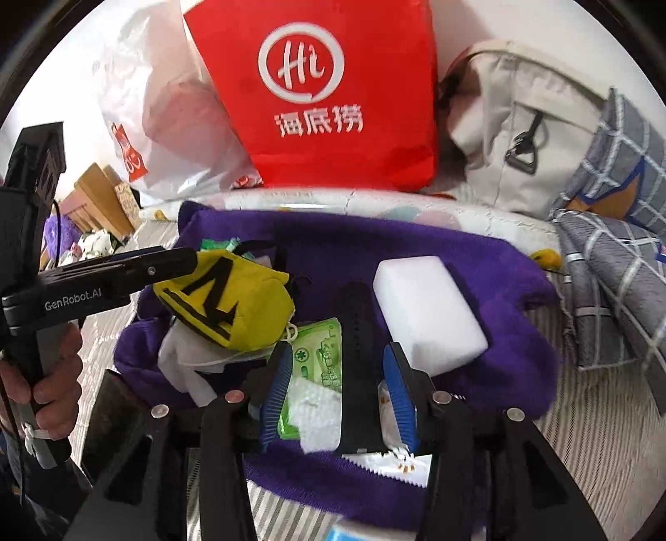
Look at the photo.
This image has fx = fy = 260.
Where in the image can you see a black strap? Not visible? Then just say 'not visible'.
Answer:
(358, 333)
If I'm looking through this camera, how far away is pixel (550, 268)? Roughly is fine.
Answer:
The camera is 169 mm from pixel (550, 268).
What's the distance to the white sponge block from the camera position? Roughly is fine. Not visible? Then just say 'not visible'.
Answer:
Somewhere near 152 mm.
Give a pixel on the beige backpack, and its distance along the optical axis in millimeters. Not visible? Then just say 'not visible'.
Answer:
(520, 125), 153 mm
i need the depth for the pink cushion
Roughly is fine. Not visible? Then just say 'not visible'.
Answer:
not visible
